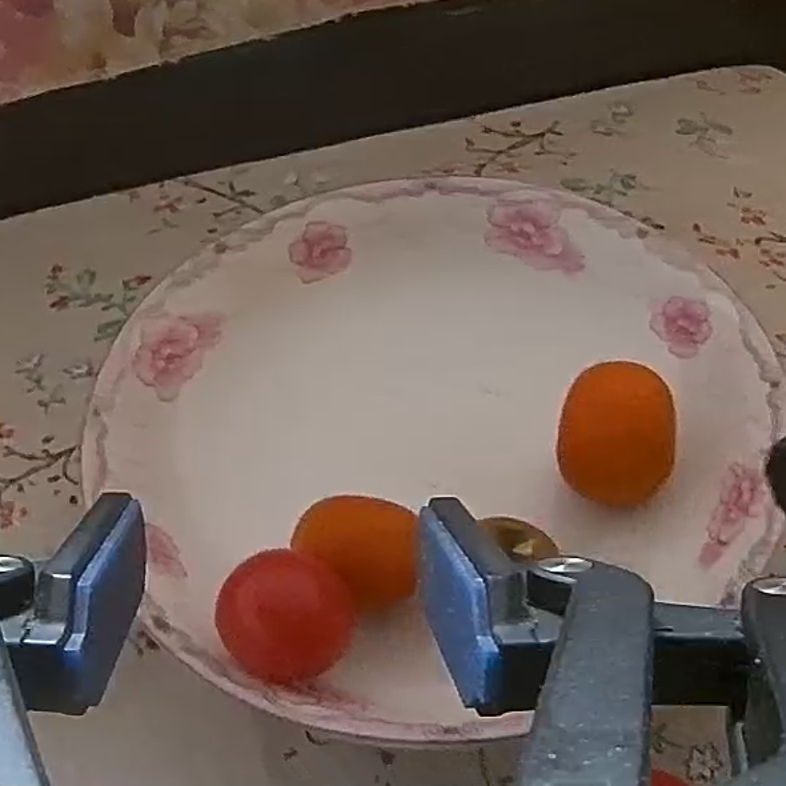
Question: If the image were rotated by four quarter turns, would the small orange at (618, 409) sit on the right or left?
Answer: right

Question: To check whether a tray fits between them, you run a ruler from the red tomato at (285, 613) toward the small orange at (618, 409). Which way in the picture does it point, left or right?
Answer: right

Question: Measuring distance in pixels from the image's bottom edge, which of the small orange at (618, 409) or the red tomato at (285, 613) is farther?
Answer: the small orange

